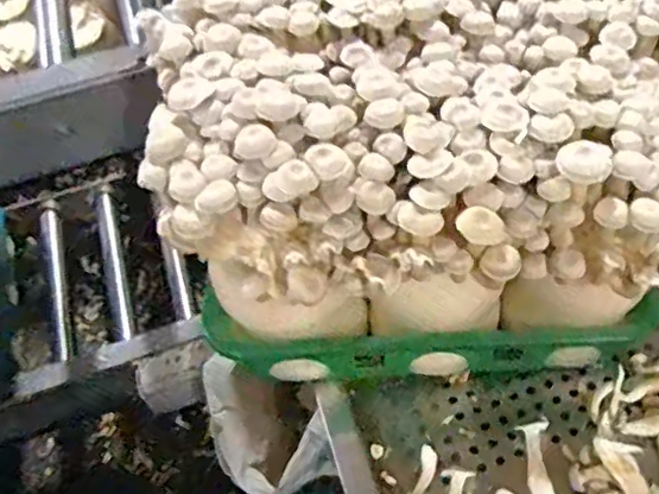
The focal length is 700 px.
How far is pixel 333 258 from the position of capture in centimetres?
55.0

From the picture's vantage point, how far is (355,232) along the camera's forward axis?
0.537 meters

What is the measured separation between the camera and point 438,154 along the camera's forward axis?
507mm

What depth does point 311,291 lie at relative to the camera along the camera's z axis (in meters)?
0.526

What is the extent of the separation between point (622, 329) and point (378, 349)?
0.244 m

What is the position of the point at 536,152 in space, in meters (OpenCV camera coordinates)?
(0.158, -0.072, 0.521)

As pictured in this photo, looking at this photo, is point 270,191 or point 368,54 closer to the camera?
point 270,191

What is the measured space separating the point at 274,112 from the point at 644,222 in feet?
0.942

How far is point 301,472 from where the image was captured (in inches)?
45.01

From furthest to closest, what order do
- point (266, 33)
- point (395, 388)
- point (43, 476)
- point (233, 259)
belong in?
1. point (43, 476)
2. point (395, 388)
3. point (266, 33)
4. point (233, 259)

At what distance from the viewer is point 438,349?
0.694 metres

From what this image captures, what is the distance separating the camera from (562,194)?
50.3 cm

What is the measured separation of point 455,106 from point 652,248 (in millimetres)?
187

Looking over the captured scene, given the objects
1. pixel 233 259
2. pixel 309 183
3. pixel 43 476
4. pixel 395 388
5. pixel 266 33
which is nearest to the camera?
pixel 309 183

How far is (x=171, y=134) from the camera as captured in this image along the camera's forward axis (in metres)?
0.561

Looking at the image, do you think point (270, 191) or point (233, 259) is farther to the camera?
point (233, 259)

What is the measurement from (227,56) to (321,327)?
0.249m

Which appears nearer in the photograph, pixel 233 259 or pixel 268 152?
pixel 268 152

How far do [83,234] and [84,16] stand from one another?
0.550 meters

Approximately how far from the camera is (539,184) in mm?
513

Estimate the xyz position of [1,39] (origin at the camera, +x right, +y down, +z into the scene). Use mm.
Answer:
(-753, -481, 1850)

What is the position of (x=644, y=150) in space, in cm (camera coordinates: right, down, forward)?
(24.5, -7.6, 52.1)

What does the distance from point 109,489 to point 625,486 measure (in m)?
1.415
